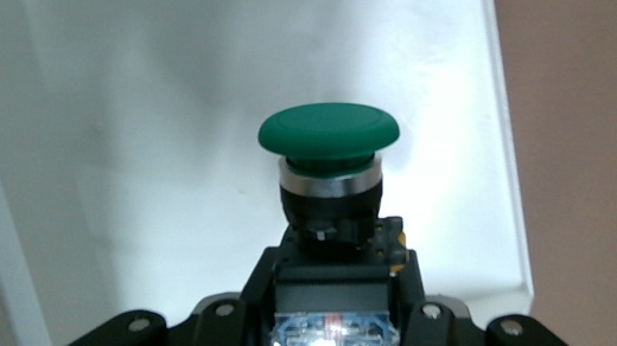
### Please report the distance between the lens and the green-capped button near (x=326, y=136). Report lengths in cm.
About 12.9 cm.

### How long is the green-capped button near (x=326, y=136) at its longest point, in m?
Approximately 0.041 m.

